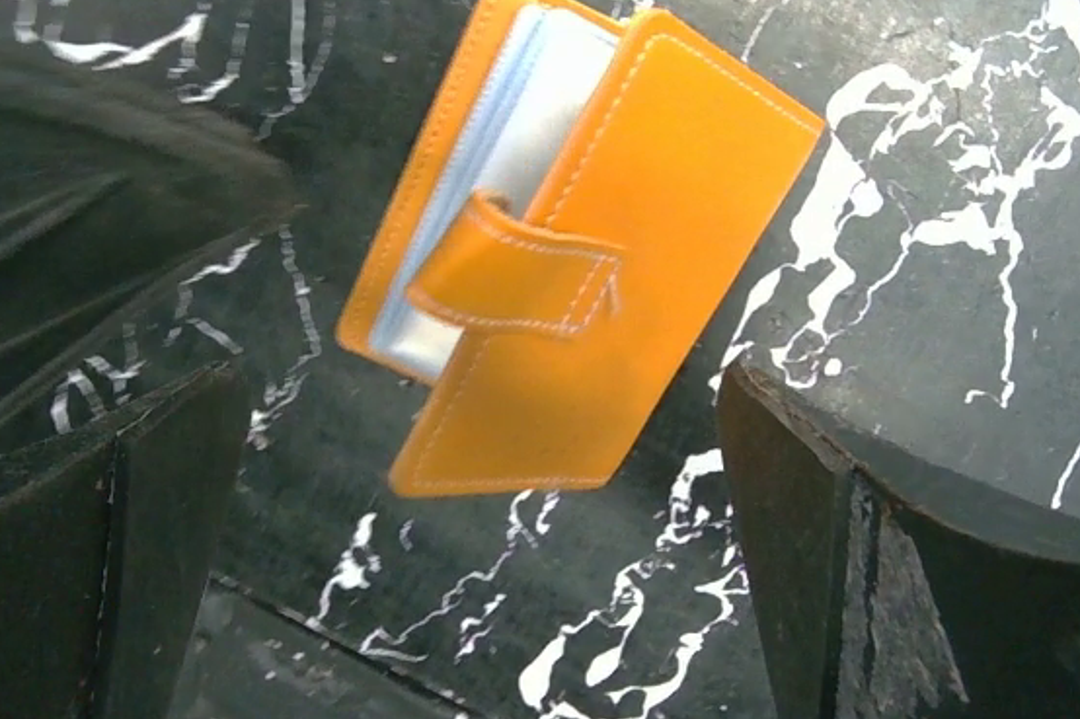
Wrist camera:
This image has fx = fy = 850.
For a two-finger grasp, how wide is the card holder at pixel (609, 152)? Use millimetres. 82 millimetres
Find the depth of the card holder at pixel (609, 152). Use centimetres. 16.4 centimetres
